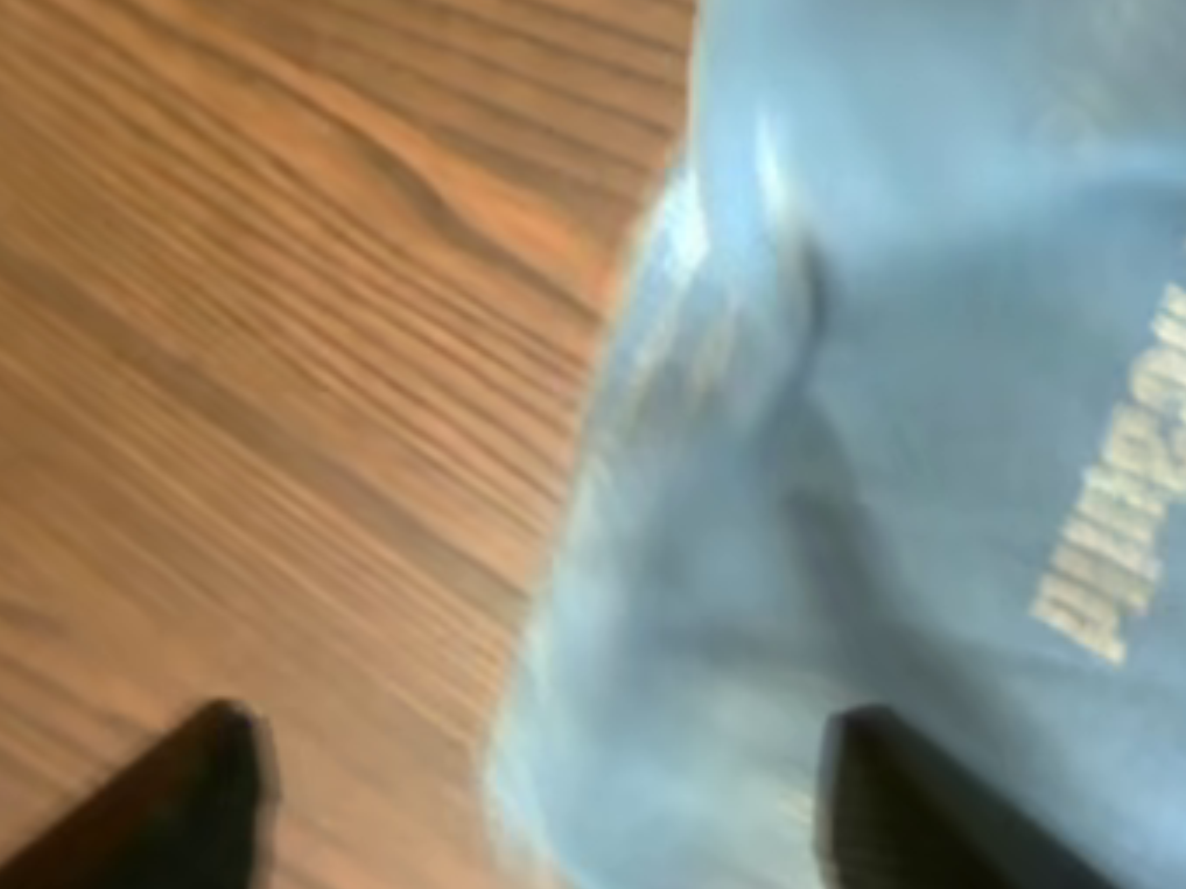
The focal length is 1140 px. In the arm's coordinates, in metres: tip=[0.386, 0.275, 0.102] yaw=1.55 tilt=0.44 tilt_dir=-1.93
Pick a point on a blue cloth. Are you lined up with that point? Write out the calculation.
Blue cloth: at (1131, 418)
Spot straight below the gripper: (802, 394)
Offset right in the image ≈ 0.049 m
Offset up in the image ≈ 0.002 m
Image right, in the arm's axes = (cos(yaw), sin(yaw)) = (cos(1.55), sin(1.55)) = (0.021, 1.000)
Image up, in the arm's axes = (-sin(yaw), cos(yaw)) = (-1.000, 0.021)
Move = offset right × image right + offset up × image up = 0.049 × (0.021, 1.000) + 0.002 × (-1.000, 0.021) = (-0.001, 0.049) m
New position = tip + move = (0.386, 0.275) + (-0.001, 0.049) = (0.385, 0.324) m
Length of the move = √((-0.001)² + 0.049²) = 0.049 m
Lined up (within 0.02 m)? 0.049 ≥ 0.02, so no
